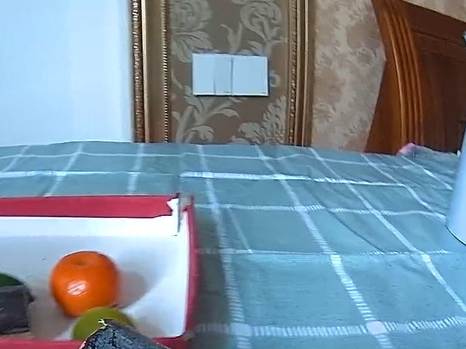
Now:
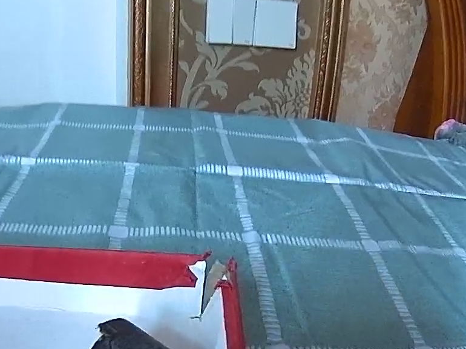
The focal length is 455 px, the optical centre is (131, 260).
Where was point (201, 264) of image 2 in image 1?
[176, 200]
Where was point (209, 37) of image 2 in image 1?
[196, 90]
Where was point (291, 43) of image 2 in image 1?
[264, 91]
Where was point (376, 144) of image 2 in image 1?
[323, 157]
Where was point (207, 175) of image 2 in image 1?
[188, 177]
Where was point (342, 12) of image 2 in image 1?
[307, 61]
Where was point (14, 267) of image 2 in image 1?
[64, 209]
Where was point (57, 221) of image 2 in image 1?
hidden
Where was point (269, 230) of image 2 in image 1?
[227, 202]
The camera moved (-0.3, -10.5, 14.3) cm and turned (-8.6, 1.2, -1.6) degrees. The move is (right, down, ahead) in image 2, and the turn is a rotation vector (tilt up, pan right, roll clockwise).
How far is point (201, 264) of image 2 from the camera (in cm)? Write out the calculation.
Match in image 1: (176, 200)
Lens distortion: small
Without the rotation = (176, 200) rotated by (8.6, -1.2, 1.6) degrees = (170, 130)
Parallax in y = 130 - 264 = -134 px
Pixels from centre = 130 - 260 = -130 px
Depth = (focal length * move down - pixels from centre * move ahead) / parallax = (455 * (-10.5) - (-130) * 14.3) / (-134) = (-4777.5 - (-1859)) / (-134) = -2918.5 / (-134) = 21.8 cm
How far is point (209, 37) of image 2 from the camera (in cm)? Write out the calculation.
Match in image 1: (196, 90)
Lens distortion: too large to triangulate
Depth: about 69.2 cm
